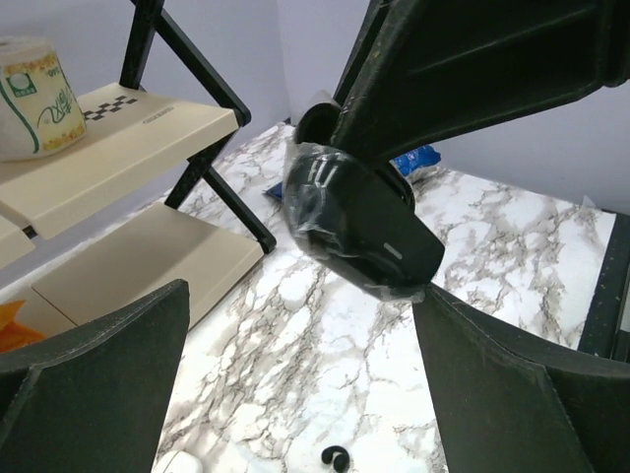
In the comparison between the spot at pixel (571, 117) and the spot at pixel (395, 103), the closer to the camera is the spot at pixel (395, 103).
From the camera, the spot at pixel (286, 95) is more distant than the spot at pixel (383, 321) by 18.2 inches.
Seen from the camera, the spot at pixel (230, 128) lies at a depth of 17.1 inches.
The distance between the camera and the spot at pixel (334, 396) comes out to 16.4 inches.
